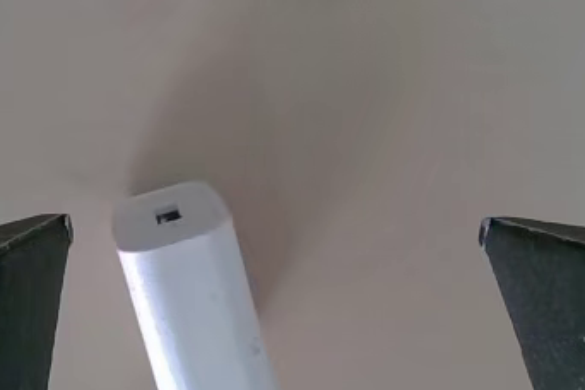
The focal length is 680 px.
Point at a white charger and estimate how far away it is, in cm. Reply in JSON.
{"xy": [177, 245], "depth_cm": 13.0}
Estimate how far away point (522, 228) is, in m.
0.094
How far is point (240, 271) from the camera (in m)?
0.138
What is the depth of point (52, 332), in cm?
10.0
